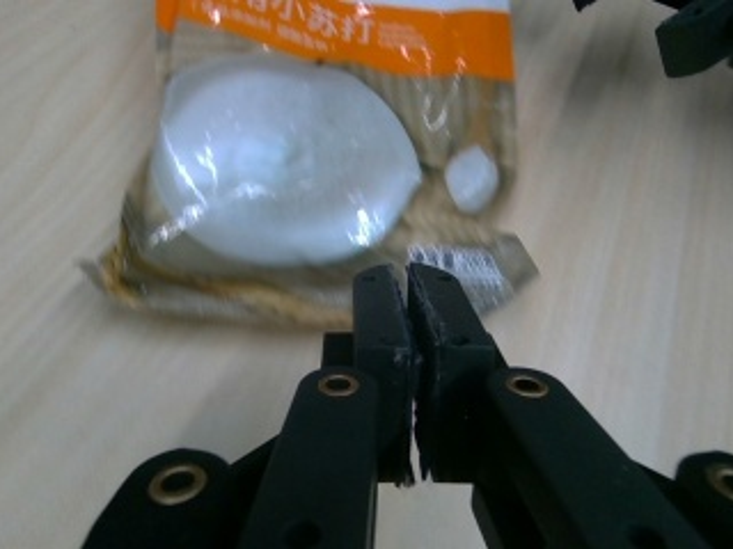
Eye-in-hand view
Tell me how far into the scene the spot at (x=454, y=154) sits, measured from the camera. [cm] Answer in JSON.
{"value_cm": 18.6}
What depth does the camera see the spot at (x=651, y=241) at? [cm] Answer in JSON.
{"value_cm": 20.6}
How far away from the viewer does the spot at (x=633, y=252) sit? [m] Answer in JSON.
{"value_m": 0.202}
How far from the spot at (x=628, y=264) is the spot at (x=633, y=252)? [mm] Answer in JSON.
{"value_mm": 6}
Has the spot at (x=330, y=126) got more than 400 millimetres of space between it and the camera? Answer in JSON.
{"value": false}
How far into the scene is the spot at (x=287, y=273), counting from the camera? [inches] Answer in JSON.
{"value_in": 6.2}
